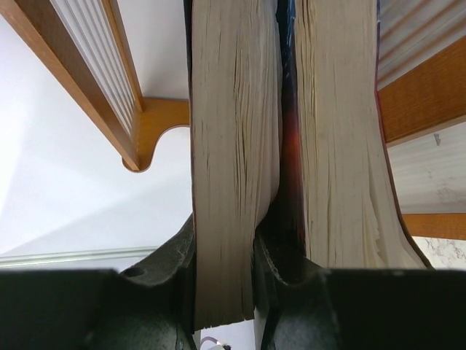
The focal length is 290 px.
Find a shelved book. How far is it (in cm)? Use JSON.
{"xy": [287, 135], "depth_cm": 11.4}
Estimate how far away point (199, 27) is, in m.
0.104
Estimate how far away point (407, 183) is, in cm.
29.3
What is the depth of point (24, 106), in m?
0.405
